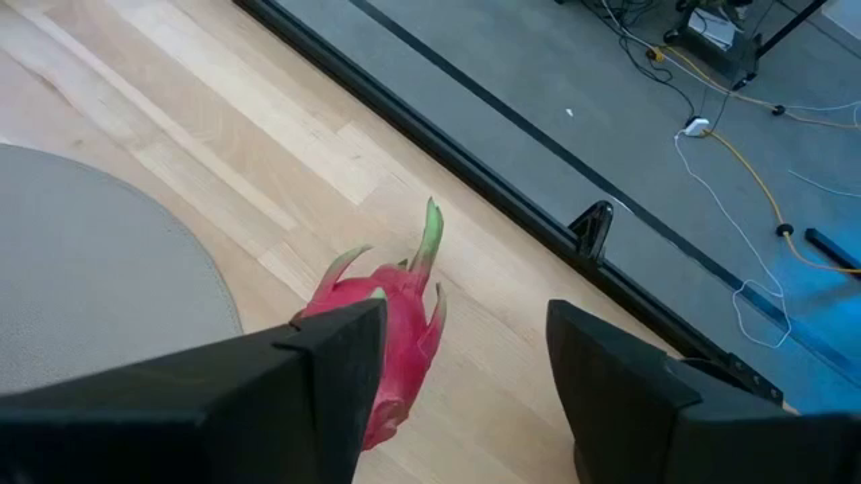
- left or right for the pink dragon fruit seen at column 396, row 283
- My answer: left.
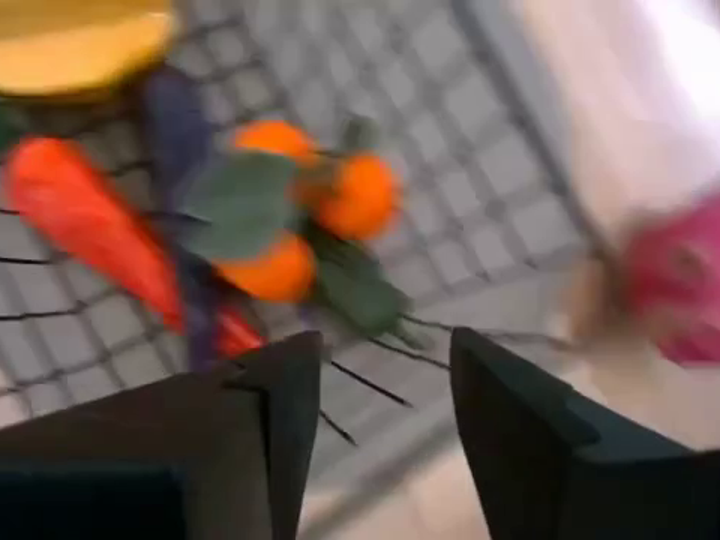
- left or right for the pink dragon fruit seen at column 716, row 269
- My answer: right.
